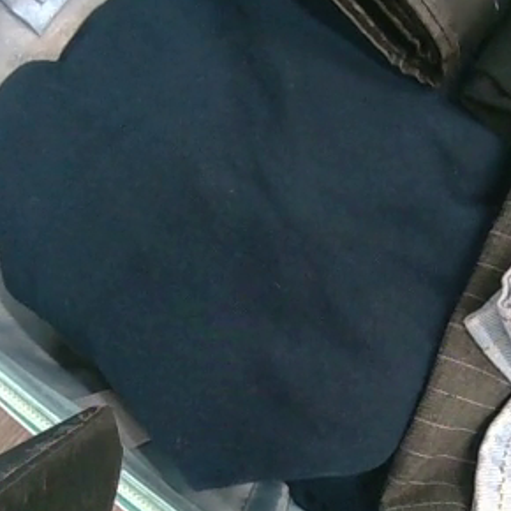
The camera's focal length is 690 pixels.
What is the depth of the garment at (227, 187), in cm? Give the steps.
Actual size ≈ 18.5 cm
Opposite edges: (79, 30), (420, 392)
Size in the image = √((420 - 79)² + (392 - 30)²) = 497 px
Distance = focal length · actual size / size in the image = 690 · 18.5 / 497 = 25.7 cm
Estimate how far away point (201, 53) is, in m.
0.248
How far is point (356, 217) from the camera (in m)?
0.249
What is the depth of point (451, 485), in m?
0.248
